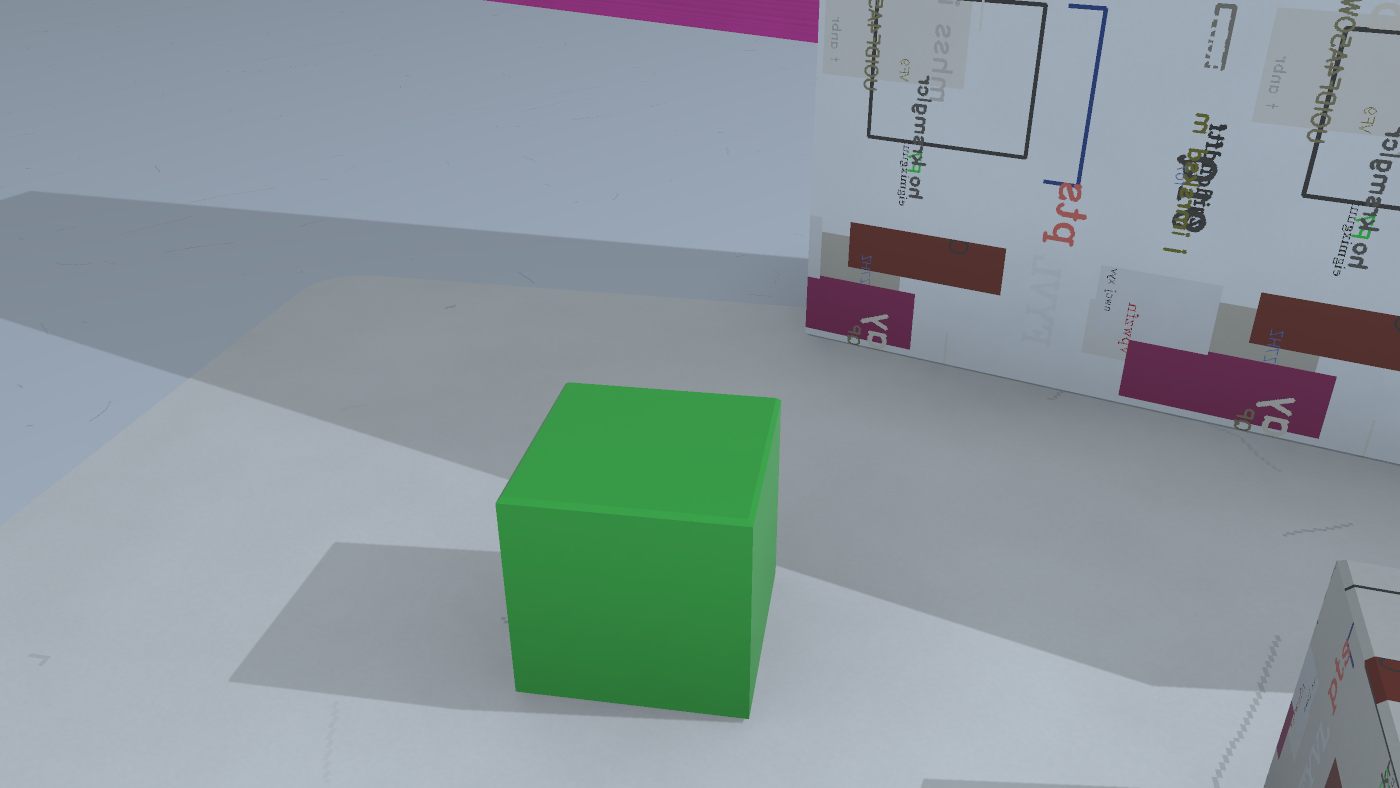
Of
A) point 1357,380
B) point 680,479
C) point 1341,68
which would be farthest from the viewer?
point 1357,380

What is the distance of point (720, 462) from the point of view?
6.41 inches

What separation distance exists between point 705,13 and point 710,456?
27.15 inches

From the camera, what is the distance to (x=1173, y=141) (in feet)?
0.729

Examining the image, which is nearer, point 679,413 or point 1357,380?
point 679,413

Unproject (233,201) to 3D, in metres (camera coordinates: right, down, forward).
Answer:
(-0.156, -0.064, 0.378)

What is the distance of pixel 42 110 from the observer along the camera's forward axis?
1.593 ft

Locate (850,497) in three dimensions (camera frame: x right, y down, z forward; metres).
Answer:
(0.029, 0.020, 0.219)

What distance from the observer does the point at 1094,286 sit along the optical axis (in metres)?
0.242

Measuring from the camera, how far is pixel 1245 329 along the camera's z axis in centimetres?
23.0

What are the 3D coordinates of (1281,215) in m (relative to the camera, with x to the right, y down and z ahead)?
(0.112, -0.034, 0.218)

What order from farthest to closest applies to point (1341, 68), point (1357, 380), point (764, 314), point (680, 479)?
point (764, 314)
point (1357, 380)
point (1341, 68)
point (680, 479)

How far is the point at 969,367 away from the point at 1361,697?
15.0cm

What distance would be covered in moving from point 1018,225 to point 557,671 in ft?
0.463

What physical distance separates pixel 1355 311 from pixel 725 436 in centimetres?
13.5

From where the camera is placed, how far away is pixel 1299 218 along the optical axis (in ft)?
0.712

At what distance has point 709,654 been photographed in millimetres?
161

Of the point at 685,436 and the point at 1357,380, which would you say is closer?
the point at 685,436

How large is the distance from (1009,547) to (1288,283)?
0.262 ft

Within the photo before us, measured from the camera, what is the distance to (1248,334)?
23.1 centimetres

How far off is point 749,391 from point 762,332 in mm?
32

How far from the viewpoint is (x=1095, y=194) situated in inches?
9.20

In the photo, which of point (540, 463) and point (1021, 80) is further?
point (1021, 80)
